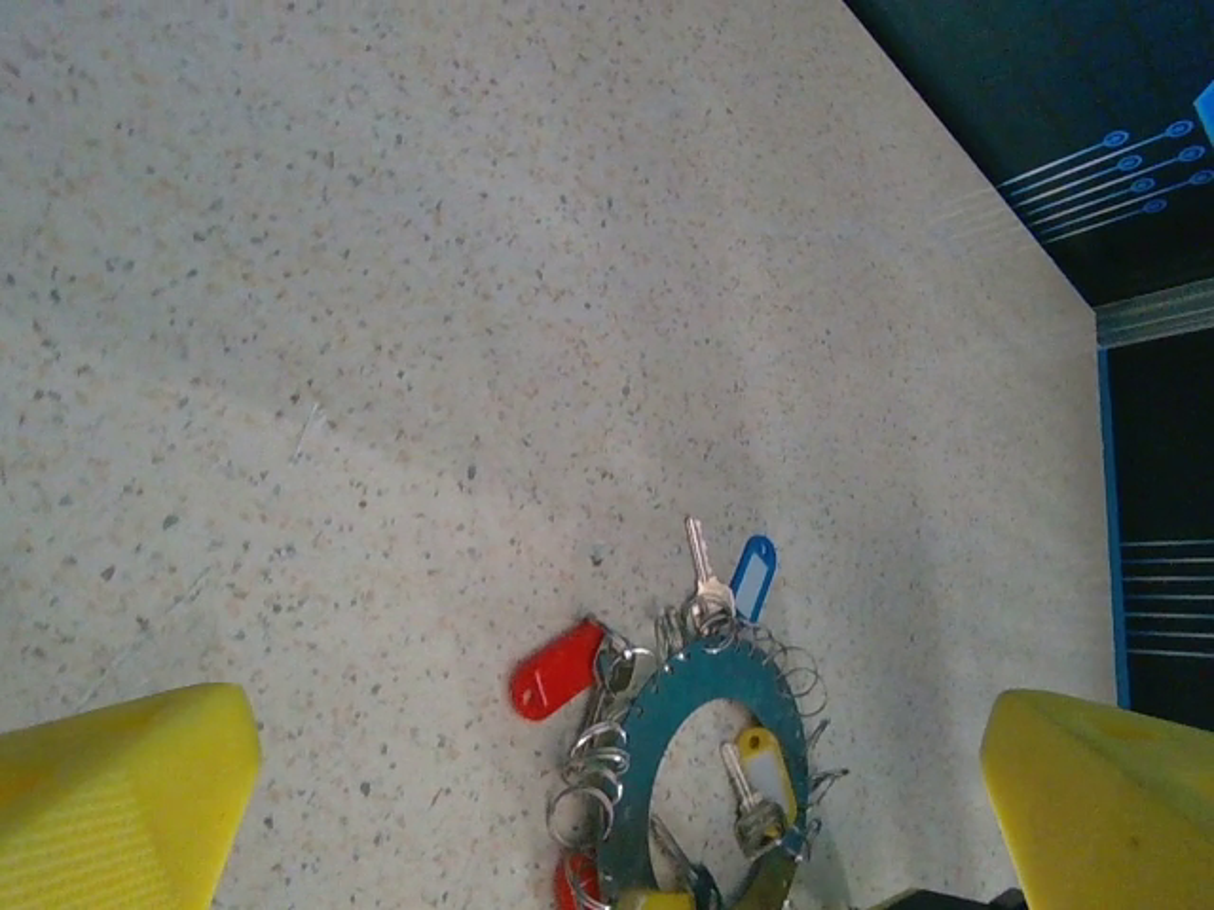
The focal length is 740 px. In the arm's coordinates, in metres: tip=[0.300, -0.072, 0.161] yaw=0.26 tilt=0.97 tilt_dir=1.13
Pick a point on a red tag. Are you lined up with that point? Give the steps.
Red tag: at (556, 670)
Spot straight below the gripper: (241, 662)
Gap right in the image ≈ 0.106 m
Gap up in the image ≈ -0.005 m
Image right, in the arm's axes = (cos(yaw), sin(yaw)) = (cos(0.26), sin(0.26)) = (0.966, 0.257)
Image up, in the arm's axes = (-sin(yaw), cos(yaw)) = (-0.257, 0.966)
Move = gap right × image right + gap up × image up = 0.106 × (0.966, 0.257) + (-0.005) × (-0.257, 0.966) = (0.104, 0.022) m
Goal = tip + move = (0.300, -0.072) + (0.104, 0.022) = (0.404, -0.050) m
Distance to move = √(0.104² + 0.022²) = 0.106 m
Lined up (within 0.02 m)? 0.106 ≥ 0.02, so no
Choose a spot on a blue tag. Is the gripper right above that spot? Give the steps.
Blue tag: at (754, 575)
Spot straight below the gripper: (241, 662)
Gap right in the image ≈ 0.227 m
Gap up in the image ≈ 0.033 m
Image right, in the arm's axes = (cos(yaw), sin(yaw)) = (cos(0.26), sin(0.26)) = (0.966, 0.257)
Image up, in the arm's axes = (-sin(yaw), cos(yaw)) = (-0.257, 0.966)
Move = gap right × image right + gap up × image up = 0.227 × (0.966, 0.257) + 0.033 × (-0.257, 0.966) = (0.211, 0.090) m
Goal = tip + move = (0.300, -0.072) + (0.211, 0.090) = (0.511, 0.018) m
Distance to move = √(0.211² + 0.090²) = 0.229 m
Lined up (within 0.02 m)? 0.229 ≥ 0.02, so no
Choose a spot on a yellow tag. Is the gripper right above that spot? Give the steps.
Yellow tag: at (761, 751)
Spot straight below the gripper: (241, 662)
Gap right in the image ≈ 0.227 m
Gap up in the image ≈ -0.048 m
Image right, in the arm's axes = (cos(yaw), sin(yaw)) = (cos(0.26), sin(0.26)) = (0.966, 0.257)
Image up, in the arm's axes = (-sin(yaw), cos(yaw)) = (-0.257, 0.966)
Move = gap right × image right + gap up × image up = 0.227 × (0.966, 0.257) + (-0.048) × (-0.257, 0.966) = (0.232, 0.012) m
Goal = tip + move = (0.300, -0.072) + (0.232, 0.012) = (0.532, -0.060) m
Distance to move = √(0.232² + 0.012²) = 0.232 m
Lined up (within 0.02 m)? 0.232 ≥ 0.02, so no
